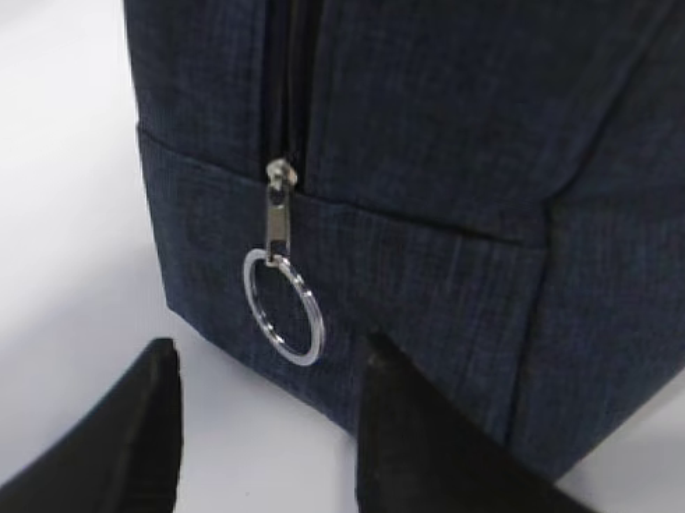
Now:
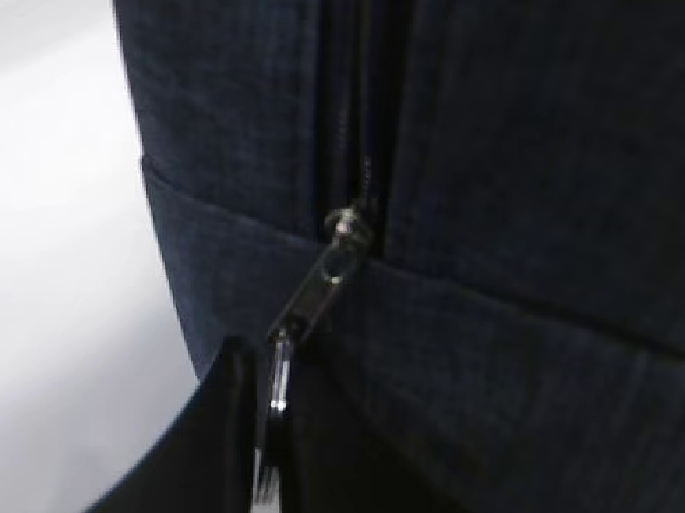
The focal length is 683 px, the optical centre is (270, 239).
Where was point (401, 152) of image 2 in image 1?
[314, 120]
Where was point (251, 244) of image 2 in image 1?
[217, 185]
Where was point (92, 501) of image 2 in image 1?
[84, 399]
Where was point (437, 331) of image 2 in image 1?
[340, 236]
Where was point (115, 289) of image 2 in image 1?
[83, 243]
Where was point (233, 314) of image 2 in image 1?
[202, 237]
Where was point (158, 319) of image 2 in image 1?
[123, 265]
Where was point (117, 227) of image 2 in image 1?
[80, 193]
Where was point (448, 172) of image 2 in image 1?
[342, 131]
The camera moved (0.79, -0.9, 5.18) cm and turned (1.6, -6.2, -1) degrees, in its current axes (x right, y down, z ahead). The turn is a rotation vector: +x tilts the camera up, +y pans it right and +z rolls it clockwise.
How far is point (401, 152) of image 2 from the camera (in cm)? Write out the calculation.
Same point in image 1: (314, 120)
Lens distortion: small
Corrected for the turn = (314, 120) rotated by (-1.6, 6.2, 1) degrees = (391, 140)
Parallax in y = 140 − 152 = -12 px
Pixels from centre = 140 − 239 = -99 px
Depth = (focal length × move down − pixels from centre × move ahead) ÷ parallax = (683 × (-0.9) − (-99) × 5.18) ÷ (-12) = (-614.7 − (-512.82)) ÷ (-12) = -101.88 ÷ (-12) = 8.5 cm
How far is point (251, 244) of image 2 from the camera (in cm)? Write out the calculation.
Same point in image 1: (217, 185)
Lens distortion: small
Corrected for the turn = (217, 185) rotated by (-1.6, 6.2, 1) degrees = (292, 204)
Parallax in x = 292 − 251 = 41 px
Pixels from centre = 292 − 270 = 22 px
Depth = (focal length × move right − pixels from centre × move ahead) ÷ parallax = (683 × 0.79 − 22 × 5.18) ÷ 41 = (539.57 − 113.96) ÷ 41 = 425.61 ÷ 41 = 10.4 cm
